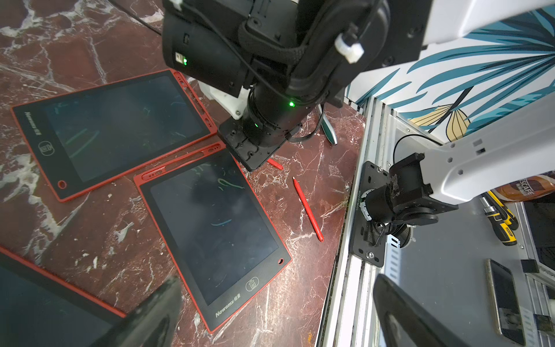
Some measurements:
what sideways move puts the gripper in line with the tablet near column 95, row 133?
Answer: 26.1 centimeters to the left, roughly.
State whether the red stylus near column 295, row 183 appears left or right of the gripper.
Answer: The answer is right.
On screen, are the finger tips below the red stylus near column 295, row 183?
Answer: Yes.
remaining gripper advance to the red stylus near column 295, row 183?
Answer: Close to 25.4 centimeters.
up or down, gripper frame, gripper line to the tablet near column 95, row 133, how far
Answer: Moving 0.9 centimeters up aligns it.
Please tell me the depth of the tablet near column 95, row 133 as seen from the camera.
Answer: The depth is 27.9 centimeters.
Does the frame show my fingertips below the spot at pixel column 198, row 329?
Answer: No.
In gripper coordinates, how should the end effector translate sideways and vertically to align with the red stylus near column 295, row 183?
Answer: It's 3.6 centimeters to the right and 9.4 centimeters down.
